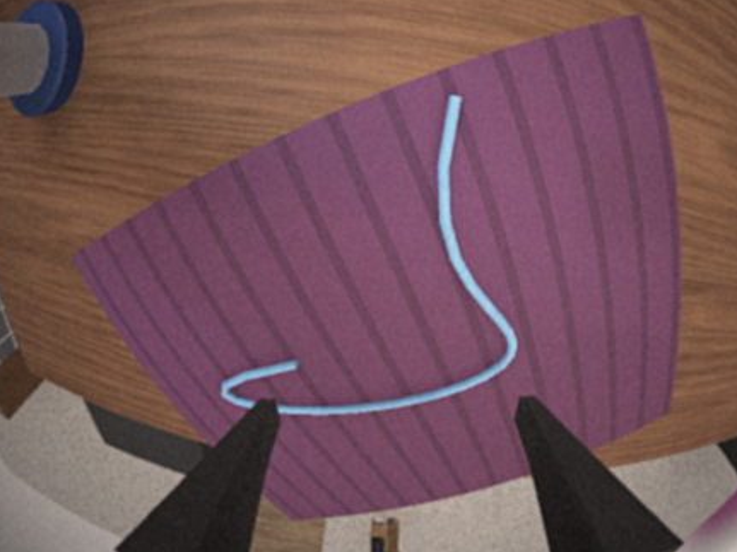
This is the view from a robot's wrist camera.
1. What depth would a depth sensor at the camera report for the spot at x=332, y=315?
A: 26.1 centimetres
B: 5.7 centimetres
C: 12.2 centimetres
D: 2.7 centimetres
A
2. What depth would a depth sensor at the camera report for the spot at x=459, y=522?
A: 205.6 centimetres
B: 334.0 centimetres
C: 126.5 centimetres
A
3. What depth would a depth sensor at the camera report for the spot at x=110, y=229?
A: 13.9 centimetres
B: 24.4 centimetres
B
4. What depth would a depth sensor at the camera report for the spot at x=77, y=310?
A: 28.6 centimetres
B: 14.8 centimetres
A
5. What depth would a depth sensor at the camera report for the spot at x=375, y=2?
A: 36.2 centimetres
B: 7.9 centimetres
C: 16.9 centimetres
C
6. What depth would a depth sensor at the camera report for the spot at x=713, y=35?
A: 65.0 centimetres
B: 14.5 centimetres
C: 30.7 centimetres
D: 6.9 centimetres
B
